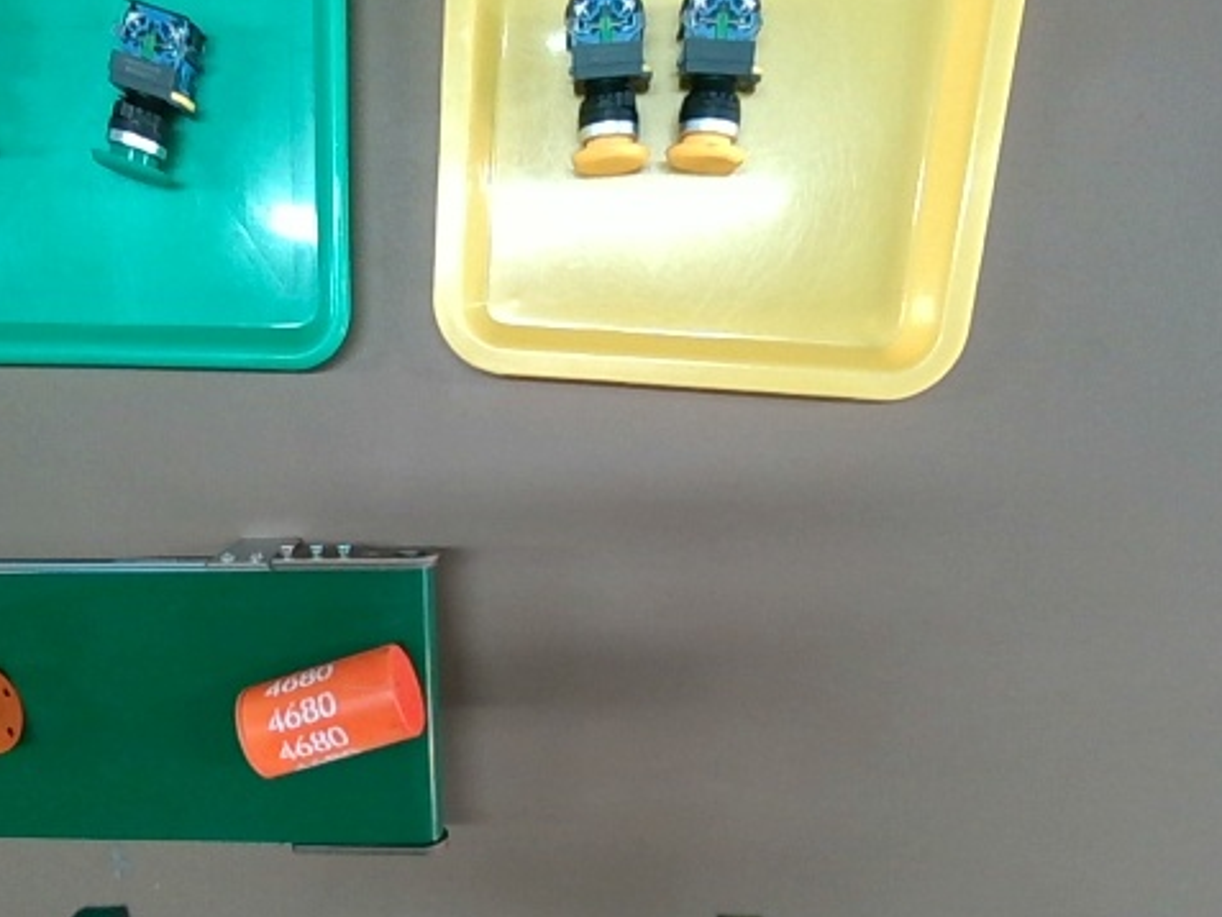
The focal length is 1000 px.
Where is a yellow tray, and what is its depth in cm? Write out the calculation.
Position in the image: (813, 272)
Endpoints: (442, 160), (992, 181)
Span in the image = √((992 − 442)² + (181 − 160)²) = 550 px
Physical span ≈ 27.0 cm
Distance from the camera = focal length × physical span / span in the image = 1000 × 27.0 / 550 = 49.1 cm
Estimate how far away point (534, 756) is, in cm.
58.0
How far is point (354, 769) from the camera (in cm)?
51.9
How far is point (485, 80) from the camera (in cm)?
49.2
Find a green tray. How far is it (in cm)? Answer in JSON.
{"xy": [21, 254], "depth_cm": 53.1}
